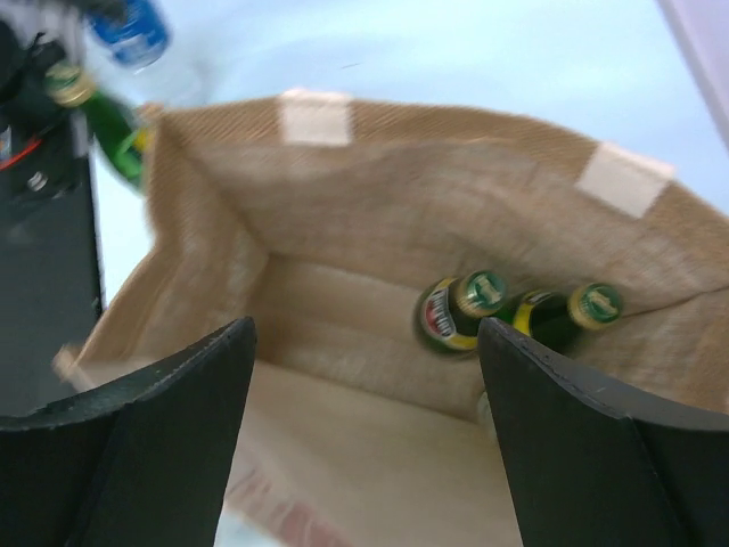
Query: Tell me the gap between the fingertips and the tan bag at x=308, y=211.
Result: About 22.4 cm.
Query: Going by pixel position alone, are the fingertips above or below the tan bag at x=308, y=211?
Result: Below.
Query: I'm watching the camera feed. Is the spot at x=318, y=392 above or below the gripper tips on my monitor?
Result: Below.
